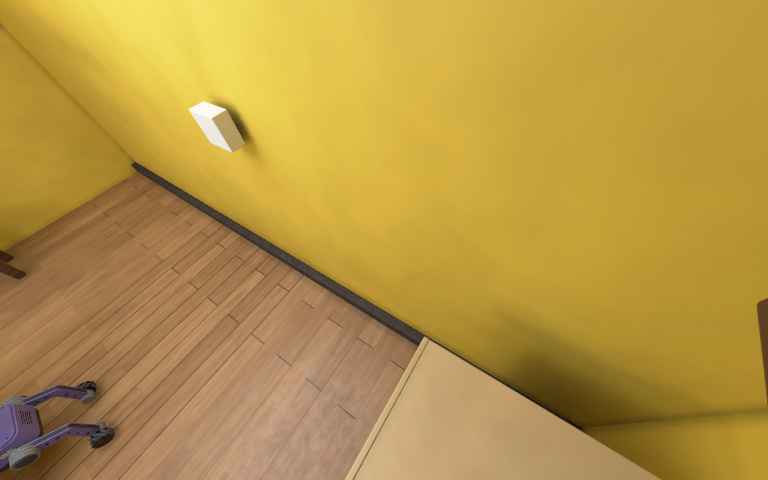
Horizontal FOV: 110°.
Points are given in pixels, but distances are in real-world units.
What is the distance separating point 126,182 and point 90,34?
2329 millimetres

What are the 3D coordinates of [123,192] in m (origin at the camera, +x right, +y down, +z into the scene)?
(-2.829, -0.516, 2.952)

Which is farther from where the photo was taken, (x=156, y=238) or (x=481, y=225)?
(x=156, y=238)

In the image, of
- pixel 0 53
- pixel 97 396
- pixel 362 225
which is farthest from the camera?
pixel 0 53

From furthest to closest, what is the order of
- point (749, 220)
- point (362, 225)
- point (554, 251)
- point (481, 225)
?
point (362, 225) > point (481, 225) > point (554, 251) > point (749, 220)

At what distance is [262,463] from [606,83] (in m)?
2.021

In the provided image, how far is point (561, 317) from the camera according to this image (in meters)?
0.834

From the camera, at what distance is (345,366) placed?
5.607 ft

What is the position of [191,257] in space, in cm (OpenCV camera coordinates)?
(-165.3, 15.0, 233.5)

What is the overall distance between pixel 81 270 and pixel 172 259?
2.618 ft

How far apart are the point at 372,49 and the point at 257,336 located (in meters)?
1.884

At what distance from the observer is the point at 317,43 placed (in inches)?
24.57

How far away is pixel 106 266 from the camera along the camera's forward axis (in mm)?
2351

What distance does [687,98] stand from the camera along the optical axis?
0.362 m

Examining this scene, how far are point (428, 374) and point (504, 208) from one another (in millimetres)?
540

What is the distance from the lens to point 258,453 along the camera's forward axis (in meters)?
1.479

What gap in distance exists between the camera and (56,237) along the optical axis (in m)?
2.617

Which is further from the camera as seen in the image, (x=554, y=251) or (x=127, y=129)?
(x=127, y=129)

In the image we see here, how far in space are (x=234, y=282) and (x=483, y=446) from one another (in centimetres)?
204.3

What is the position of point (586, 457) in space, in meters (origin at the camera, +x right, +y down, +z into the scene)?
(0.512, 0.550, 0.688)

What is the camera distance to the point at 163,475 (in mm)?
1455

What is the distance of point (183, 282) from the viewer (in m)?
2.187

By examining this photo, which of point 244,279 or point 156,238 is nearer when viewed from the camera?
point 244,279
